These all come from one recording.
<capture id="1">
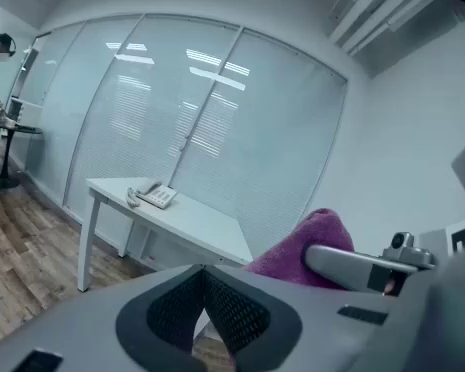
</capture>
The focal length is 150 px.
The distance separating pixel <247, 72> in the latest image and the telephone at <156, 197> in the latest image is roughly 122.8 cm.
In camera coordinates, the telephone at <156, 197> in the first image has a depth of 65.8 cm.
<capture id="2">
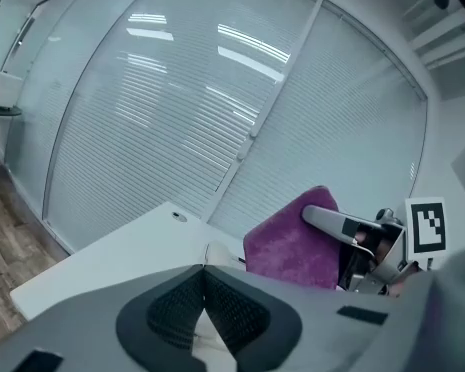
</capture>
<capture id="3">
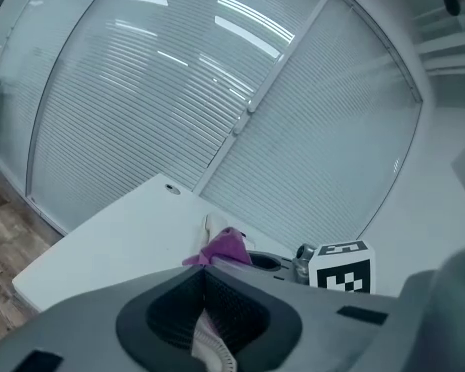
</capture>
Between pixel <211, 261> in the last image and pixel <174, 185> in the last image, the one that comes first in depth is pixel <211, 261> in the last image.
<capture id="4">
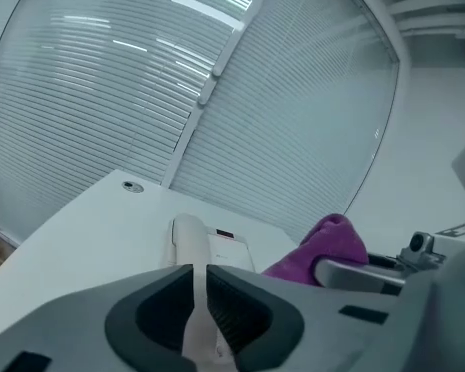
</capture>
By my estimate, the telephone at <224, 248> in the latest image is 25.6 cm from the camera.
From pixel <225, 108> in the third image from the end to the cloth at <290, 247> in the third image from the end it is 61.0 cm.
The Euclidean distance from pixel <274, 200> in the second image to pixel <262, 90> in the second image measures 49.9 cm.
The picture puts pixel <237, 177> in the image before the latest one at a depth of 70.0 cm.
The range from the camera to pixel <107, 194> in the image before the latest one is 61.0 cm.
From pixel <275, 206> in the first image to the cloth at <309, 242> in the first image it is 111.8 cm.
